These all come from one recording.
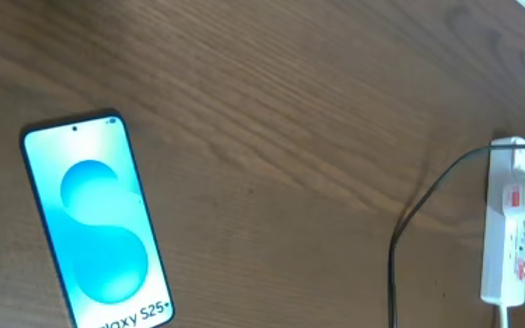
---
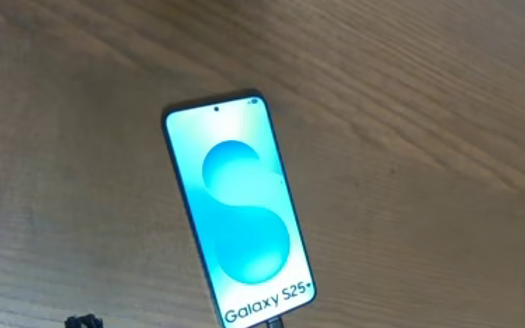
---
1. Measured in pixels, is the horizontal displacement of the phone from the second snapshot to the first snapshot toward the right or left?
Left
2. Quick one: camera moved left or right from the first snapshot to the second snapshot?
Left
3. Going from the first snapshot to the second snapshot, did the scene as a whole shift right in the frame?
Yes
